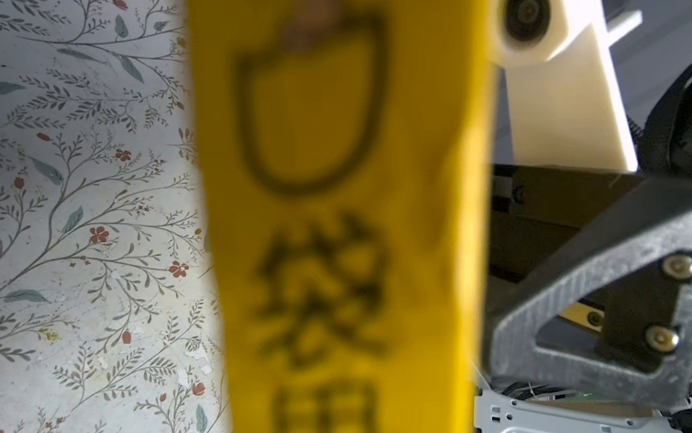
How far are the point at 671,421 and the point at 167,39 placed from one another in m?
0.702

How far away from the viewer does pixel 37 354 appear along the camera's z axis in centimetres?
27.2

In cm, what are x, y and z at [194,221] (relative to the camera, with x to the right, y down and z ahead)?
(-17.2, 0.7, 41.0)

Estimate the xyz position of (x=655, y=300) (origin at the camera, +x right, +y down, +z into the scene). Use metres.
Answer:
(0.082, 0.021, 0.091)

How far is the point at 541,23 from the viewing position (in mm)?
121

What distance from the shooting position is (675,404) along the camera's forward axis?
92 mm

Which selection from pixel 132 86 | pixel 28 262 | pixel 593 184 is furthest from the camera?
pixel 132 86

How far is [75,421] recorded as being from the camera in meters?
0.269

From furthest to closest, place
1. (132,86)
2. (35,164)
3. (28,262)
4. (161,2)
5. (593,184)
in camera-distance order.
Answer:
(161,2) > (132,86) > (35,164) > (28,262) > (593,184)

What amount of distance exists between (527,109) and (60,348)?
35.8 centimetres

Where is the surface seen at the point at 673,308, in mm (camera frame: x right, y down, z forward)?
(85, 22, 88)

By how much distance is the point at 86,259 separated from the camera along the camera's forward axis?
0.322 metres

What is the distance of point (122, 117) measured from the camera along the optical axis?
15.92 inches

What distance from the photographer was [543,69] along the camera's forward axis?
5.06 inches

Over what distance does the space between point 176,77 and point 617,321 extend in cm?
51.9

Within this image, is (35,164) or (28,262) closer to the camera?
(28,262)

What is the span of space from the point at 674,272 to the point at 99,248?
1.301 feet

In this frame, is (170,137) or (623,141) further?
(170,137)

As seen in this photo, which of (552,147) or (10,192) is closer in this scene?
(552,147)

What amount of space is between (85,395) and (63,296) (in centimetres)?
7.9

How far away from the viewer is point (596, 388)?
0.087 metres

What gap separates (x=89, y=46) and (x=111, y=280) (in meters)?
0.251

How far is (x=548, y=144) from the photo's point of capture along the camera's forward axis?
135 mm
